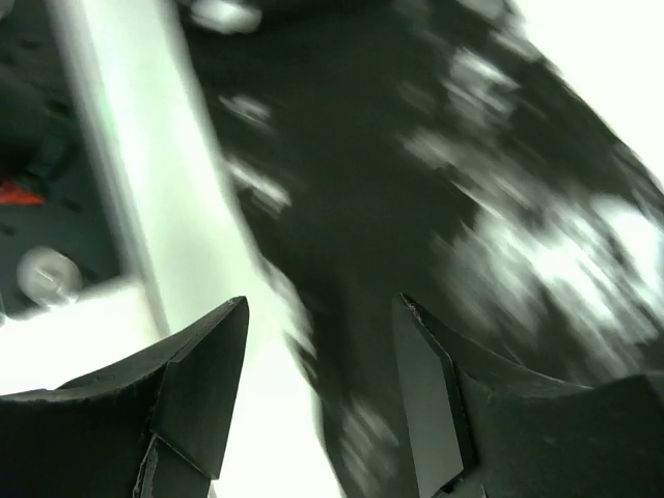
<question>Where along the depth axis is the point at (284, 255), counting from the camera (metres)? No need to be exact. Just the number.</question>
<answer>0.21</answer>
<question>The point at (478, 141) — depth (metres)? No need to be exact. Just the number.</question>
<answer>0.20</answer>
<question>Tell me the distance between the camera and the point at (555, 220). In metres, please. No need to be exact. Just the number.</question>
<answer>0.20</answer>
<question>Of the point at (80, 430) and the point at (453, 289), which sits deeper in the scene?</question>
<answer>point at (453, 289)</answer>
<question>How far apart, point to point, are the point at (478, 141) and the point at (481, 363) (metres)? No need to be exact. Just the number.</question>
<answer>0.15</answer>
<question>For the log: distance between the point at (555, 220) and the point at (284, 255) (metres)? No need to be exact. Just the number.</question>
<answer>0.13</answer>
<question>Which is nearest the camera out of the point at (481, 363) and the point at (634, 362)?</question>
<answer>point at (481, 363)</answer>
